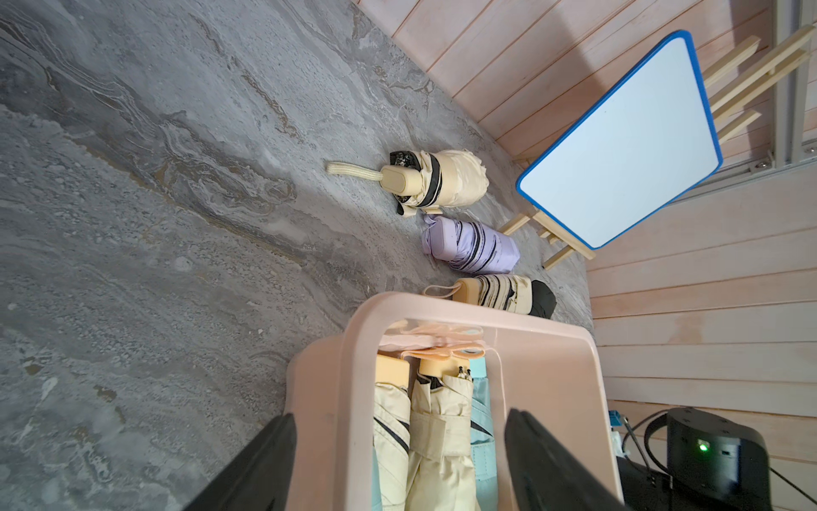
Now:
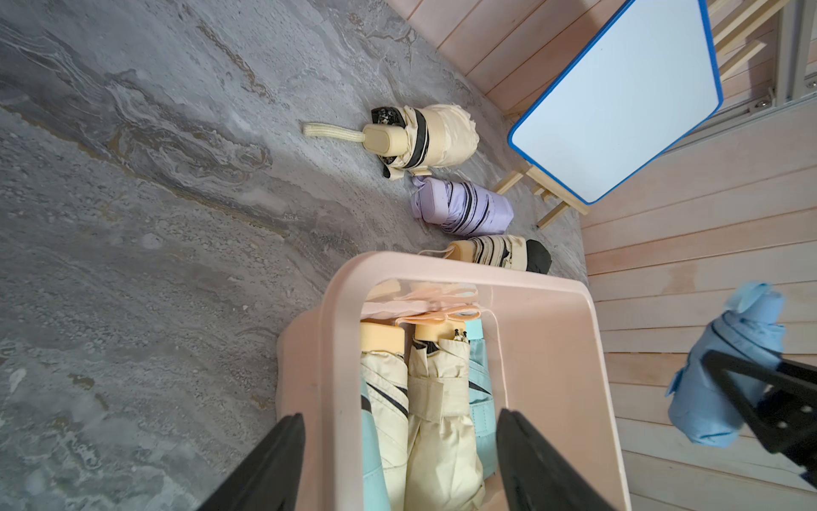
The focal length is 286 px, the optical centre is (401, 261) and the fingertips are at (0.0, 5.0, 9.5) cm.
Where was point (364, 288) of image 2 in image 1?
[382, 325]
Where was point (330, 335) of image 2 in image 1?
[349, 368]
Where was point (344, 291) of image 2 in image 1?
[364, 328]
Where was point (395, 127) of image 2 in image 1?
[411, 170]
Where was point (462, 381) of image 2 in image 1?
[464, 420]
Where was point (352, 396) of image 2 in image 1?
[366, 429]
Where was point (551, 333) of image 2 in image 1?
[554, 377]
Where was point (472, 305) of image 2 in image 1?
[477, 343]
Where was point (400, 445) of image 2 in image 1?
[399, 482]
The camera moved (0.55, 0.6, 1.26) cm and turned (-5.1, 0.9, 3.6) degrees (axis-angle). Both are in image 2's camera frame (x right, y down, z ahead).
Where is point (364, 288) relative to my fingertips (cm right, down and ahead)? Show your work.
Match in image 1: (382, 325)
Lens distortion: small
Corrected for the turn = (382, 325) rotated by (5.1, -0.9, -3.6) degrees = (381, 300)
Disparity in x = 381 - 364 = 17 px
Pixels from centre = 381 - 401 = -20 px
Depth = (focal length * move right - pixels from centre * move ahead) / disparity = (286 * 0.55 - (-20) * 1.26) / 17 = (157.3 - (-25.2)) / 17 = 182.5 / 17 = 10.7 cm
Right of the camera = (x - centre x) * depth / focal length = (364 - 401) * 10.7 / 286 = -1.4 cm
Down from the camera = (y - centre y) * depth / focal length = (288 - 261) * 10.7 / 286 = 1.0 cm
Offset = (right, down, depth) - fingertips = (-1.4, 1.0, 10.7) - (0.0, 5.0, 9.5) = (-1.4, -4.0, 1.2) cm
If I closed now, would that point be between the fingertips? no
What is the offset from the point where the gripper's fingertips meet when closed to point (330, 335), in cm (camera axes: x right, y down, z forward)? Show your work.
Match in image 1: (349, 368)
Lens distortion: small
Corrected for the turn = (349, 368) rotated by (5.1, -0.9, -3.6) degrees = (352, 343)
Disparity in x = 352 - 330 = 22 px
Pixels from centre = 352 - 401 = -49 px
Depth = (focal length * move right - pixels from centre * move ahead) / disparity = (286 * 0.55 - (-49) * 1.26) / 22 = (157.3 - (-61.74)) / 22 = 219.04 / 22 = 10.0 cm
Right of the camera: about -2.5 cm
Down from the camera: about 2.4 cm
Offset = (right, down, depth) - fingertips = (-2.5, 2.4, 10.0) - (0.0, 5.0, 9.5) = (-2.5, -2.6, 0.5) cm
If I closed now, would that point be between the fingertips? no
